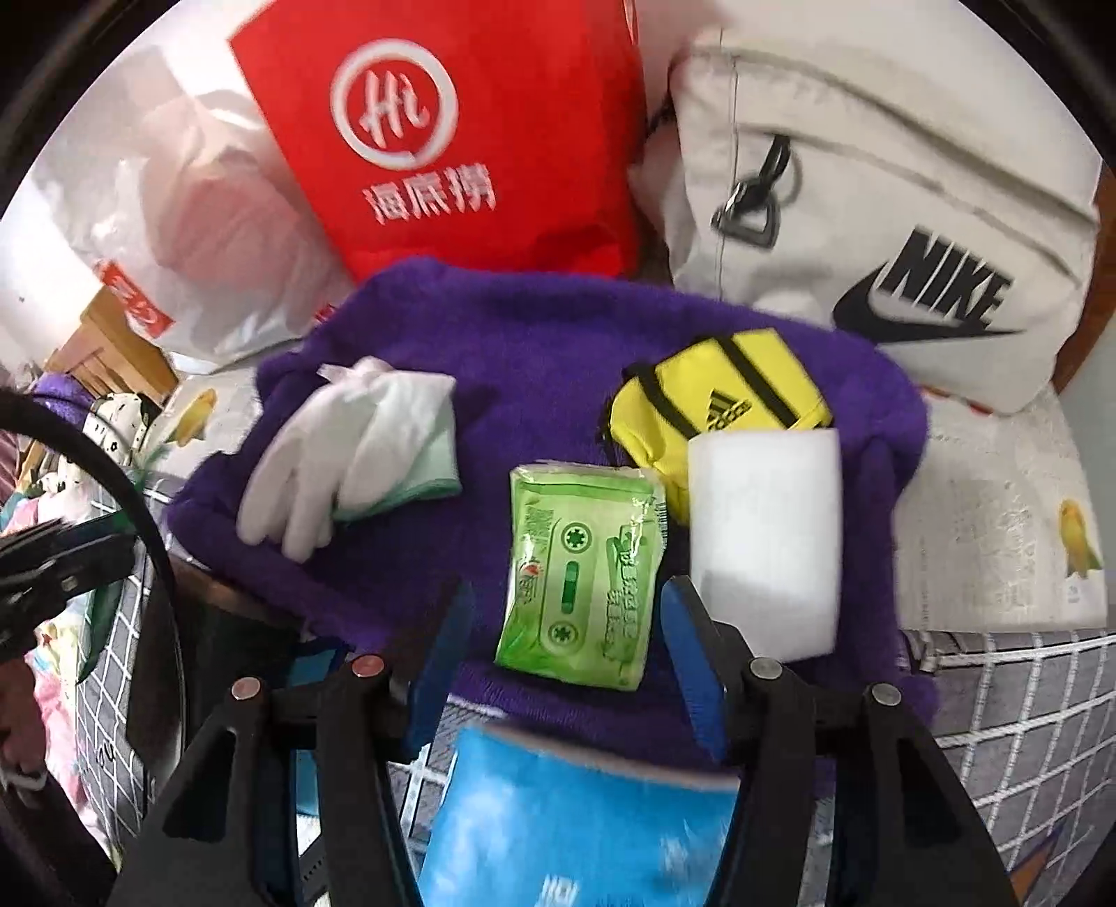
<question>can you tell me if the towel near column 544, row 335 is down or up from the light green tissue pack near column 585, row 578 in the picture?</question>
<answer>up</answer>
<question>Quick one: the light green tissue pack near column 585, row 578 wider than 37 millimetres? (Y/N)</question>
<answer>Y</answer>
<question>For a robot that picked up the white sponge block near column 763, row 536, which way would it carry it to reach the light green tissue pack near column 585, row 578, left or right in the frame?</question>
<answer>left</answer>
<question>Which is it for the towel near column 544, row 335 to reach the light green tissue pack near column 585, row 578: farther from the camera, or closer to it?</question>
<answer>closer</answer>
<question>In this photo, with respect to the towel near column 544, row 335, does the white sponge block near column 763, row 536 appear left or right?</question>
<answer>right</answer>
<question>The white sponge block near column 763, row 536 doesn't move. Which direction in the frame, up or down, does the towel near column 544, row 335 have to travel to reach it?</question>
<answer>down</answer>
